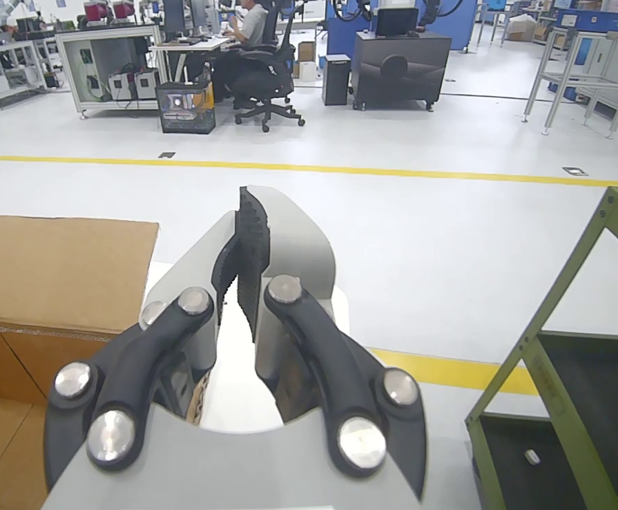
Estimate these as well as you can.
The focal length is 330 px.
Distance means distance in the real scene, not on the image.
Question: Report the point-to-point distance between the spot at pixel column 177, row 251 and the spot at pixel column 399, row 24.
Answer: Approx. 2.96 meters

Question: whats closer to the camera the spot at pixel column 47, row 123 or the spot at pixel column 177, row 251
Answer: The spot at pixel column 177, row 251

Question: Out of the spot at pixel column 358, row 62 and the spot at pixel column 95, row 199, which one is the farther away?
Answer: The spot at pixel column 358, row 62

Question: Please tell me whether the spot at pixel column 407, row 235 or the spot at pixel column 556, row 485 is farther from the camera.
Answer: The spot at pixel column 407, row 235

